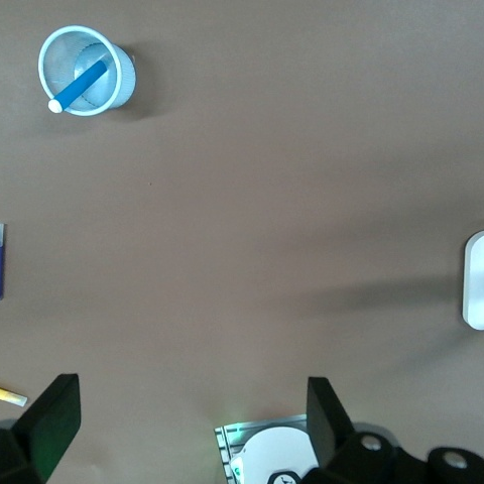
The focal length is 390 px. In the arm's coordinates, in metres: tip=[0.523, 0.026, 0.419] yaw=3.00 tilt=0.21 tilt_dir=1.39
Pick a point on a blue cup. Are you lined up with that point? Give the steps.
Blue cup: at (125, 78)
Spot straight below the gripper: (215, 192)
Error right in the image ≈ -0.103 m
Error up in the image ≈ 0.150 m
Image right, in the arm's axes = (cos(yaw), sin(yaw)) = (cos(3.00), sin(3.00)) = (-0.990, 0.141)
Image up, in the arm's axes = (-sin(yaw), cos(yaw)) = (-0.141, -0.990)
Move = error right · image right + error up · image up = -0.103 · (-0.990, 0.141) + 0.150 · (-0.141, -0.990) = (0.081, -0.163) m
Target = tip + move = (0.523, 0.026) + (0.081, -0.163) = (0.604, -0.137) m
Distance to move = √(0.081² + (-0.163)²) = 0.182 m
Lined up (within 0.02 m)? 0.182 ≥ 0.02, so no
